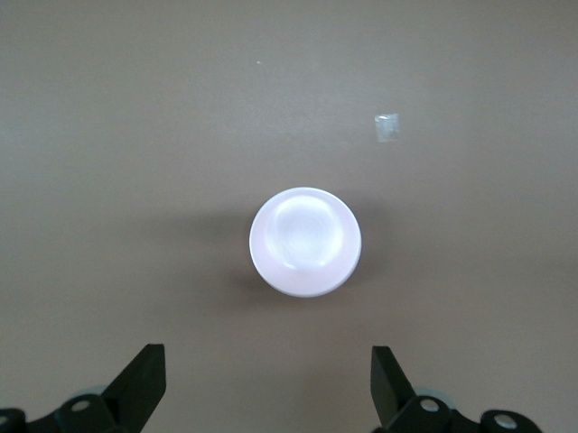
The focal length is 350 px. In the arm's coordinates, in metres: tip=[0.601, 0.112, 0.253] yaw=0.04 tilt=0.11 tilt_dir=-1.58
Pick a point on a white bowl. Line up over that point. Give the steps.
White bowl: pixel (305, 234)
Spot straight below the gripper: (284, 229)
Offset right in the image ≈ 0.026 m
Offset up in the image ≈ -0.007 m
Image right, in the arm's axes = (cos(yaw), sin(yaw)) = (cos(0.04), sin(0.04)) = (0.999, 0.040)
Image up, in the arm's axes = (-sin(yaw), cos(yaw)) = (-0.040, 0.999)
Move = offset right × image right + offset up × image up = 0.026 × (0.999, 0.040) + (-0.007) × (-0.040, 0.999) = (0.026, -0.006) m
Goal = tip + move = (0.601, 0.112) + (0.026, -0.006) = (0.627, 0.106) m
Distance to move = √(0.026² + (-0.006)²) = 0.027 m
Lined up before moving (within 0.02 m)? 0.027 ≥ 0.02, so no
